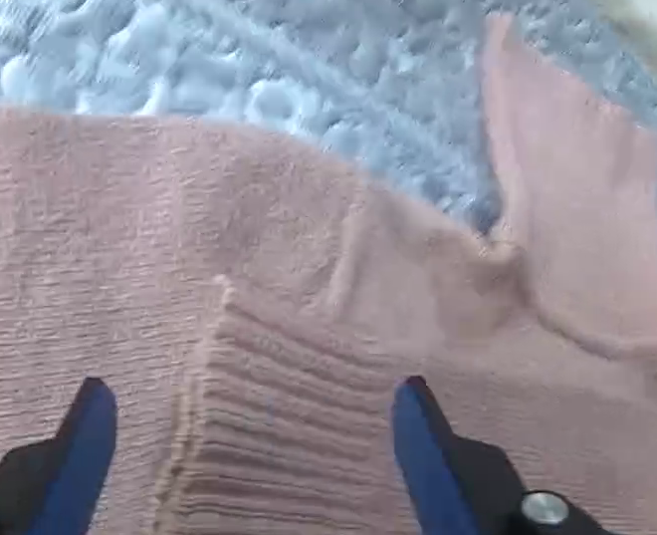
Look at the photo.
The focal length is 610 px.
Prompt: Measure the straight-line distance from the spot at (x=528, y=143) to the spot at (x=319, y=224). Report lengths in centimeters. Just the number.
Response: 14.9

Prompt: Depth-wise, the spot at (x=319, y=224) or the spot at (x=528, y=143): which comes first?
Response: spot at (x=319, y=224)

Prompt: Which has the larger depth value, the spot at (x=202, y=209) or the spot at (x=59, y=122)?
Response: spot at (x=202, y=209)

